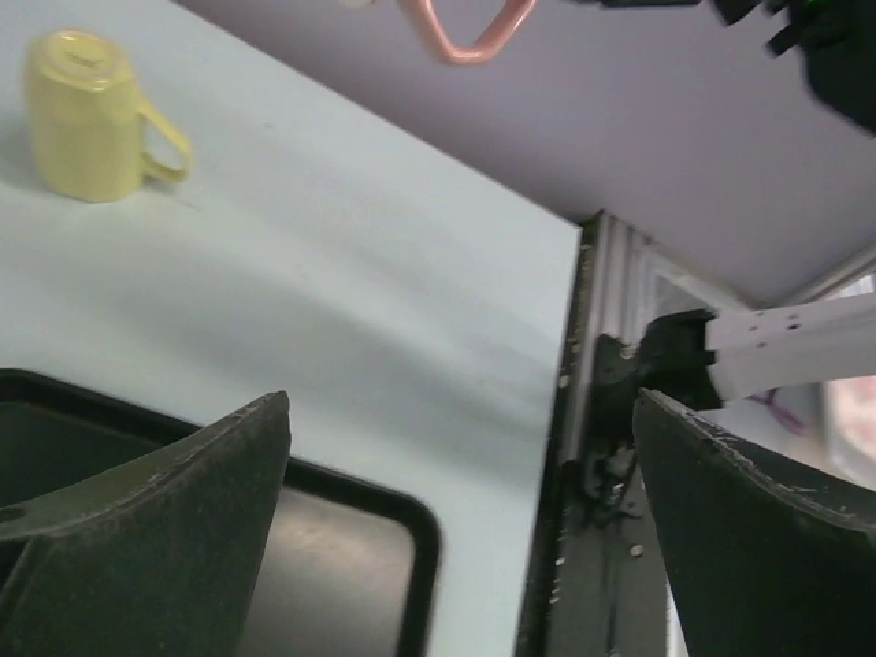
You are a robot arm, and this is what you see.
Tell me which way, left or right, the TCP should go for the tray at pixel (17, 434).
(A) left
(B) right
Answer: A
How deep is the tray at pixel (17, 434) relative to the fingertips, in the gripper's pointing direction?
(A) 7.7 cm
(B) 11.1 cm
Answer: B
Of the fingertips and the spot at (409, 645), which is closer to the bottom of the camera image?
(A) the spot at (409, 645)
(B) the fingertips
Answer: A
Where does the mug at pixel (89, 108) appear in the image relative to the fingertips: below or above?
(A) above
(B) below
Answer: A
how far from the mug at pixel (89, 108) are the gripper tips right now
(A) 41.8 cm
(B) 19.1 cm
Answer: A
